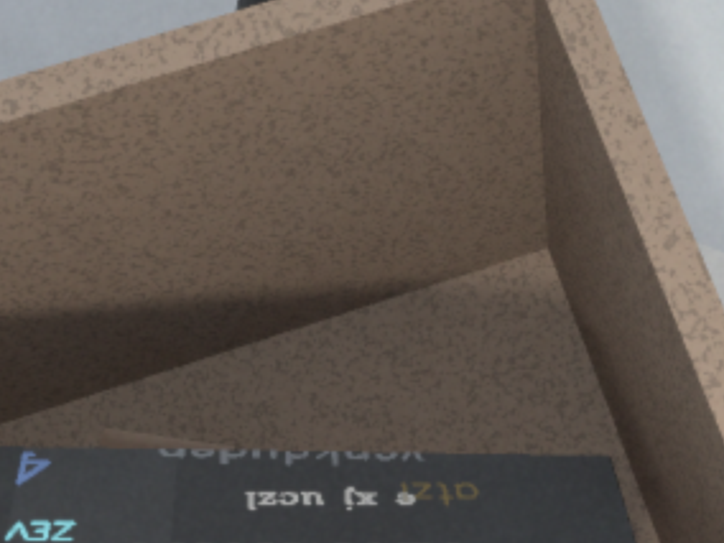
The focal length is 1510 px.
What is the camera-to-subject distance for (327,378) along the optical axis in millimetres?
516

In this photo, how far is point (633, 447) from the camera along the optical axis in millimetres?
467

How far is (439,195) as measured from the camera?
467mm

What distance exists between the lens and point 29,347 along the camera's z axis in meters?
0.48

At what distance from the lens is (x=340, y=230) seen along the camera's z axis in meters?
0.47

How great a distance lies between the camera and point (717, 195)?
527 mm

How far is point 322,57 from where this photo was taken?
0.39m

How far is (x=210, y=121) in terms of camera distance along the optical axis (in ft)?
1.30
